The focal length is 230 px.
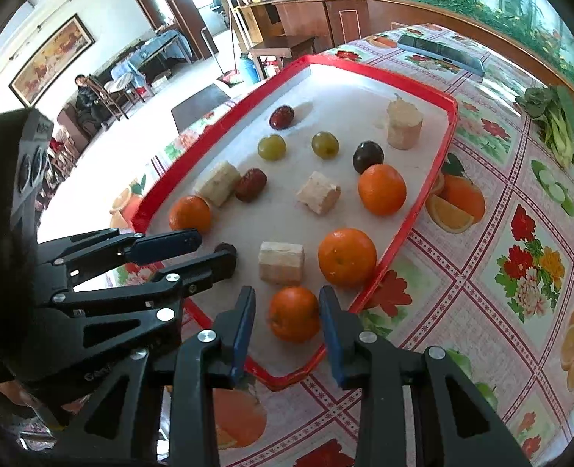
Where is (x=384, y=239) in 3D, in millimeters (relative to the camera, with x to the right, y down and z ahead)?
(68, 4, 153)

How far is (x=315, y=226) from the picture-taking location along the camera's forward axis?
170 mm

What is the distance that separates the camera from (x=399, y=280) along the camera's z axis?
14.3 cm

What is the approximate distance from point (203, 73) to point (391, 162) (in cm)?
302.5

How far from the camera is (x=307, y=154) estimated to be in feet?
0.659

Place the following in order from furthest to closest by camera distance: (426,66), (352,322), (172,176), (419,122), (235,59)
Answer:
(235,59) → (426,66) → (172,176) → (419,122) → (352,322)

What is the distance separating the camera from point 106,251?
0.374 ft

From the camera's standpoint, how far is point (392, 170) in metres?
0.144

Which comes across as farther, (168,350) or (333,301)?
(333,301)

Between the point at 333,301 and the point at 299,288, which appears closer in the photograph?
the point at 333,301

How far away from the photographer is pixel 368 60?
269mm

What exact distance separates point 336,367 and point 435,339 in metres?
0.097

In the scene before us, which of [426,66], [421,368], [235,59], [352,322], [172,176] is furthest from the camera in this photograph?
[235,59]

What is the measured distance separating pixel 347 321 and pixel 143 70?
13.647ft

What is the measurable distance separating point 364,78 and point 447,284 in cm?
23.9

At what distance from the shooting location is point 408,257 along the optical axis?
0.485 feet

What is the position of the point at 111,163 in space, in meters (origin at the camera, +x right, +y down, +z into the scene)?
(-1.875, -0.750, 1.896)

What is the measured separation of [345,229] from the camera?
13.6 cm

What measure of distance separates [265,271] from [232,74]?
228.6cm

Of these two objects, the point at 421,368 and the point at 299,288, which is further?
the point at 299,288

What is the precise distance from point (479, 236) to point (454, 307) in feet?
0.200

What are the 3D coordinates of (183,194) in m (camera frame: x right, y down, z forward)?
(-0.104, -0.039, 0.216)

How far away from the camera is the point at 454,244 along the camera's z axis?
14.1 cm
